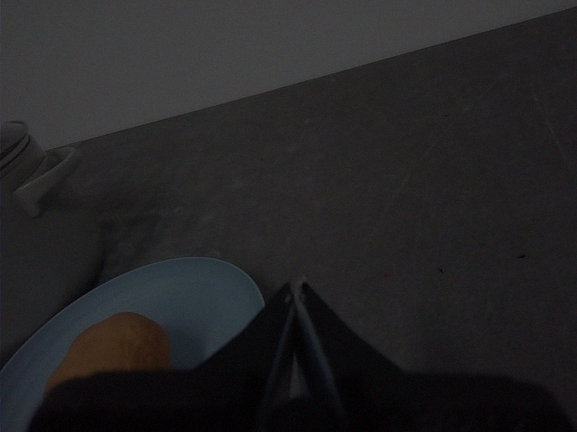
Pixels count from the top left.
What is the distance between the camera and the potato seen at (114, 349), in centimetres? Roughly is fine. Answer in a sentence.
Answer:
The distance from the camera to the potato seen at (114, 349) is 23cm.
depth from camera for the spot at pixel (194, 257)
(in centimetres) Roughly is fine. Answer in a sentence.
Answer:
From where the picture was taken, the spot at pixel (194, 257) is about 33cm away.
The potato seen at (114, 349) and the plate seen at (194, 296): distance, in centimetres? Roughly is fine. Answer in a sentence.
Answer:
Taking depth into account, the potato seen at (114, 349) and the plate seen at (194, 296) are 10cm apart.
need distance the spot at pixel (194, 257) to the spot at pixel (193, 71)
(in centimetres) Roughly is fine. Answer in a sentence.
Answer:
From the spot at pixel (194, 257) to the spot at pixel (193, 71) it is 51cm.
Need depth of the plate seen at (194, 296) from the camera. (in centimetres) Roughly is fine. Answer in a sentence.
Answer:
The camera is separated from the plate seen at (194, 296) by 33cm.
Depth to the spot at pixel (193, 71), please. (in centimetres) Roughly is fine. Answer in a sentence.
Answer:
The spot at pixel (193, 71) appears at a camera distance of 73cm.
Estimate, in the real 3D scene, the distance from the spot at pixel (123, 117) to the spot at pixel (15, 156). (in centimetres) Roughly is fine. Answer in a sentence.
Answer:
The straight-line distance between the spot at pixel (123, 117) and the spot at pixel (15, 156) is 52cm.
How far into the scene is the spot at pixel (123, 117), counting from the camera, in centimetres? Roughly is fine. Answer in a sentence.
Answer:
The range from the camera to the spot at pixel (123, 117) is 80cm.
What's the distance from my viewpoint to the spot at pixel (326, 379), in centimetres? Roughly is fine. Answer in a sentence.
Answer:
The spot at pixel (326, 379) lies at roughly 8cm from the camera.
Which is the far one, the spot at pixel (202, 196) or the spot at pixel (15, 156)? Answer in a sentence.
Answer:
As for the spot at pixel (202, 196) and the spot at pixel (15, 156), the farther away is the spot at pixel (202, 196).
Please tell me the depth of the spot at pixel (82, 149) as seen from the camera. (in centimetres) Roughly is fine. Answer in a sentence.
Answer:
Seen from the camera, the spot at pixel (82, 149) lies at a depth of 77cm.
